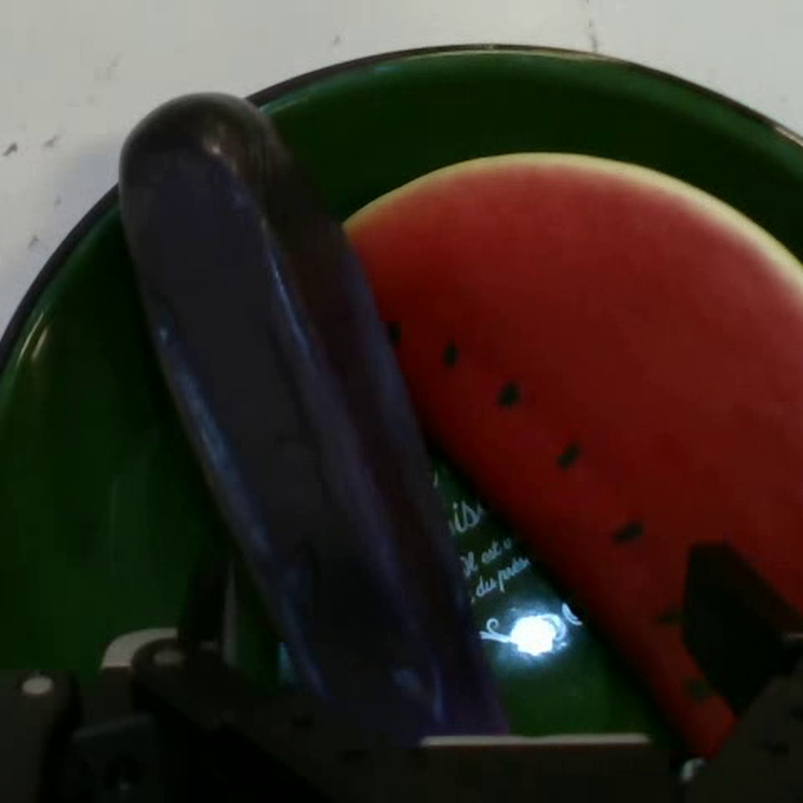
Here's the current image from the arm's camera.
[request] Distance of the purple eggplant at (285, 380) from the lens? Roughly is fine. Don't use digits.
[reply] twenty centimetres
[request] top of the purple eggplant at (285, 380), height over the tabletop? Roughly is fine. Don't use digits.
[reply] six centimetres
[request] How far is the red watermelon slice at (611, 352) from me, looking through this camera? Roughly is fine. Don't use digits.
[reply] twenty-one centimetres
